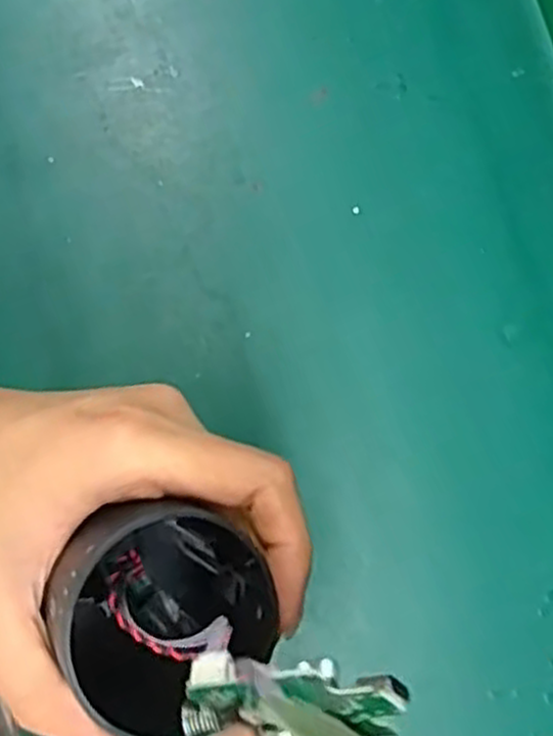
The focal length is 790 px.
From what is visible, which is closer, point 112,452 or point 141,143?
point 112,452

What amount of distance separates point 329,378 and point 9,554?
0.219 m

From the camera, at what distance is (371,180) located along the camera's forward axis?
1.329 feet

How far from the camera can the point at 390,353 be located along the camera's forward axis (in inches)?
15.84

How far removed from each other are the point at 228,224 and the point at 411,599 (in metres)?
0.203

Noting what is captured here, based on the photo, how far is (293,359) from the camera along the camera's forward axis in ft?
1.312

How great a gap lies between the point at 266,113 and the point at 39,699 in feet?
0.962

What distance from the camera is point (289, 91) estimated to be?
404 millimetres

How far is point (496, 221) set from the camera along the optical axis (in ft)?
1.338

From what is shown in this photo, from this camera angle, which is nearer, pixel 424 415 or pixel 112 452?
pixel 112 452

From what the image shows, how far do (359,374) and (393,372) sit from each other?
0.66 inches

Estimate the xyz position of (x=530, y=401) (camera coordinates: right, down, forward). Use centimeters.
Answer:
(12.3, 1.4, 40.4)

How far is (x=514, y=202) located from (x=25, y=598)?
30.9 cm

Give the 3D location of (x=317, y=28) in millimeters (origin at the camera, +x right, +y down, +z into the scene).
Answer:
(22, -184, 407)

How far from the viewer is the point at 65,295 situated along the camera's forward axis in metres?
0.388

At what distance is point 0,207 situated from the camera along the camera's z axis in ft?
1.263

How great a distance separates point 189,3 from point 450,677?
1.183ft

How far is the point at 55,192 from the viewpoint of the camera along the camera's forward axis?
0.389 m

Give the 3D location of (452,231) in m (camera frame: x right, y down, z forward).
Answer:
(0.089, -0.072, 0.406)

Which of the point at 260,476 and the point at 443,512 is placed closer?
the point at 260,476

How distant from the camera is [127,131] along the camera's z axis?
39.3 centimetres
